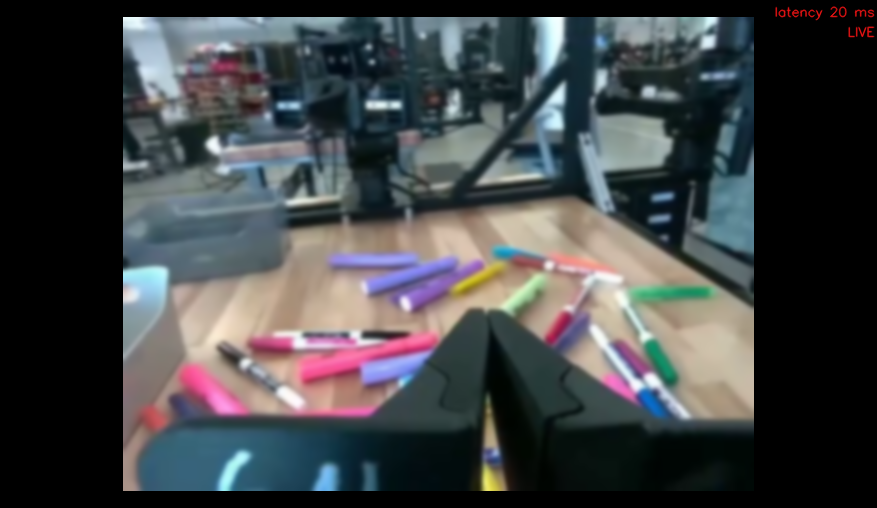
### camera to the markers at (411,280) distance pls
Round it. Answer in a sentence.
The markers at (411,280) lie at roughly 51 cm from the camera.

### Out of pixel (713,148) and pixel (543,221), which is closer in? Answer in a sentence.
Of pixel (713,148) and pixel (543,221), the lower depth value goes to pixel (543,221).

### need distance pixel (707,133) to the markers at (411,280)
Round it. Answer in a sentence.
A straight line from pixel (707,133) to the markers at (411,280) would be 66 cm long.

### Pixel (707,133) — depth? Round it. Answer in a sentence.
The distance from the camera to pixel (707,133) is 78 cm.

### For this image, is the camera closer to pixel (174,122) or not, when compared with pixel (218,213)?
No.

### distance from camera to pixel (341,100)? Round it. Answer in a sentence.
The distance between the lens and pixel (341,100) is 52 cm.

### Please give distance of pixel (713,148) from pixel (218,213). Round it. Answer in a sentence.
The distance of pixel (713,148) from pixel (218,213) is about 89 cm.

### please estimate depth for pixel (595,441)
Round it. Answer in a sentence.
The image puts pixel (595,441) at a depth of 5 cm.

